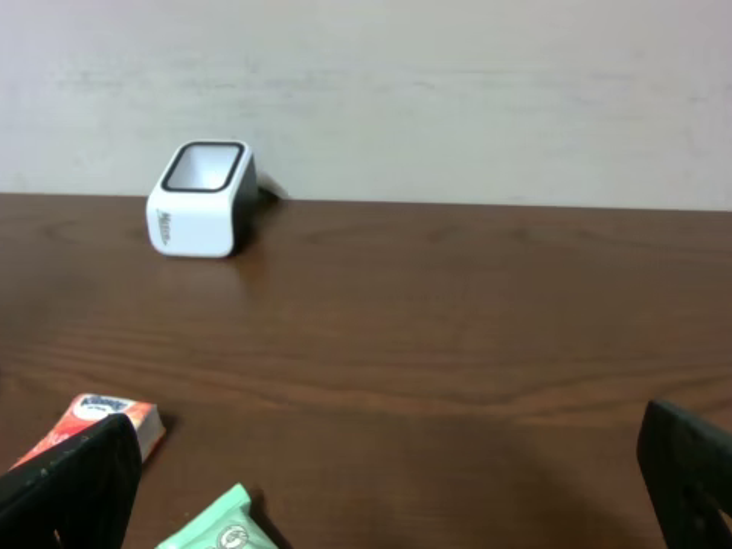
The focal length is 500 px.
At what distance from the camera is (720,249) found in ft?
1.611

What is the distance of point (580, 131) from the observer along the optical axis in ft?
1.775

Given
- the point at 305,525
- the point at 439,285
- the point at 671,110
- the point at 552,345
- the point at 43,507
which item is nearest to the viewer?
the point at 43,507

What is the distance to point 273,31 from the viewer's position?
531mm

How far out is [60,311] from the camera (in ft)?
1.421

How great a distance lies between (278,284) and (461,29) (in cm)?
32.1

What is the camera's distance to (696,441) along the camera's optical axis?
0.258ft

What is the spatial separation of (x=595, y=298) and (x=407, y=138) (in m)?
0.276

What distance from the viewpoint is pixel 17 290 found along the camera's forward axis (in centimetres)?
46.5

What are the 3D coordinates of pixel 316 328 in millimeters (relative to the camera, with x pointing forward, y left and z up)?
(401, 39, -44)

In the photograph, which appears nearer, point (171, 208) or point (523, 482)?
point (523, 482)

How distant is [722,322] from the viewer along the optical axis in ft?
1.275

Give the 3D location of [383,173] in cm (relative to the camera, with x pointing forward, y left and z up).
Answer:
(59.5, -2.2, 12.2)

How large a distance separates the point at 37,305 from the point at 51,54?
317mm

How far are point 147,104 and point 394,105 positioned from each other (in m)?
0.293

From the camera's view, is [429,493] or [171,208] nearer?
[429,493]

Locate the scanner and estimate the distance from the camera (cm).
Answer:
[200, 199], 47.9 cm

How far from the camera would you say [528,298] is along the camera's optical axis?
0.427 metres
